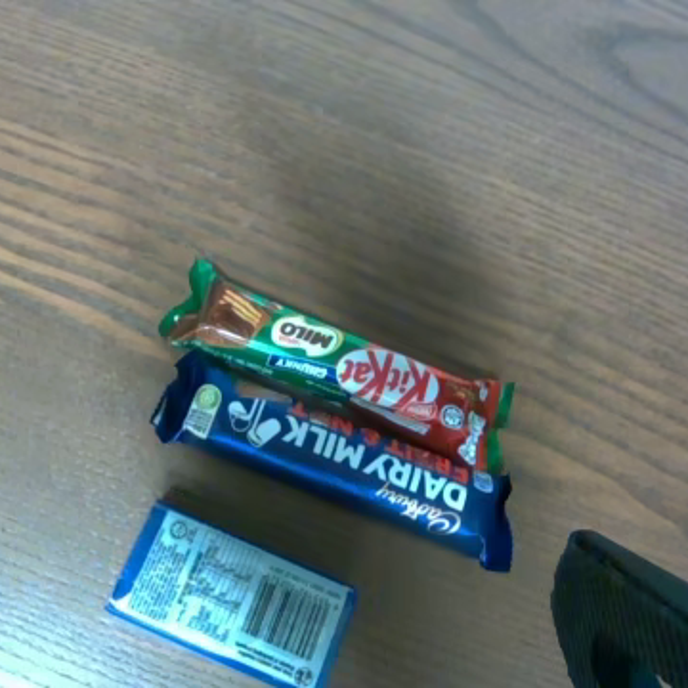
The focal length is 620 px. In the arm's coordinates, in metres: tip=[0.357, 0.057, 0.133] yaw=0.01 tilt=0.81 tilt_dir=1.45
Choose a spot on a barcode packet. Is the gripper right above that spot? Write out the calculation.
Barcode packet: pixel (220, 595)
Spot straight below the gripper: (211, 565)
Gap right in the image ≈ 0.003 m
Gap up in the image ≈ -0.010 m
Image right, in the arm's axes = (cos(yaw), sin(yaw)) = (cos(0.01), sin(0.01)) = (1.000, 0.010)
Image up, in the arm's axes = (-sin(yaw), cos(yaw)) = (-0.010, 1.000)
Move = gap right * image right + gap up * image up = 0.003 * (1.000, 0.010) + (-0.010) * (-0.010, 1.000) = (0.003, -0.010) m
Goal = tip + move = (0.357, 0.057) + (0.003, -0.010) = (0.360, 0.047) m
Distance to move = sqrt(0.003^2 + (-0.010)^2) = 0.010 m
Lined up (within 0.02 m)? 0.010 < 0.02, so yes
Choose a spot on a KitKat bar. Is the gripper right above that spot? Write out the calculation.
KitKat bar: pixel (442, 409)
Spot straight below the gripper: (211, 565)
Gap right in the image ≈ 0.086 m
Gap up in the image ≈ 0.056 m
Image right, in the arm's axes = (cos(yaw), sin(yaw)) = (cos(0.01), sin(0.01)) = (1.000, 0.010)
Image up, in the arm's axes = (-sin(yaw), cos(yaw)) = (-0.010, 1.000)
Move = gap right * image right + gap up * image up = 0.086 * (1.000, 0.010) + 0.056 * (-0.010, 1.000) = (0.085, 0.057) m
Goal = tip + move = (0.357, 0.057) + (0.085, 0.057) = (0.442, 0.114) m
Distance to move = sqrt(0.085^2 + 0.057^2) = 0.102 m
Lined up (within 0.02 m)? 0.102 >= 0.02, so no
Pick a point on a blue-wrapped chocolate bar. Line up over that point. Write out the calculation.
Blue-wrapped chocolate bar: pixel (400, 484)
Spot straight below the gripper: (211, 565)
Gap right in the image ≈ 0.068 m
Gap up in the image ≈ 0.028 m
Image right, in the arm's axes = (cos(yaw), sin(yaw)) = (cos(0.01), sin(0.01)) = (1.000, 0.010)
Image up, in the arm's axes = (-sin(yaw), cos(yaw)) = (-0.010, 1.000)
Move = gap right * image right + gap up * image up = 0.068 * (1.000, 0.010) + 0.028 * (-0.010, 1.000) = (0.068, 0.029) m
Goal = tip + move = (0.357, 0.057) + (0.068, 0.029) = (0.425, 0.086) m
Distance to move = sqrt(0.068^2 + 0.029^2) = 0.074 m
Lined up before moving (within 0.02 m)? 0.074 >= 0.02, so no
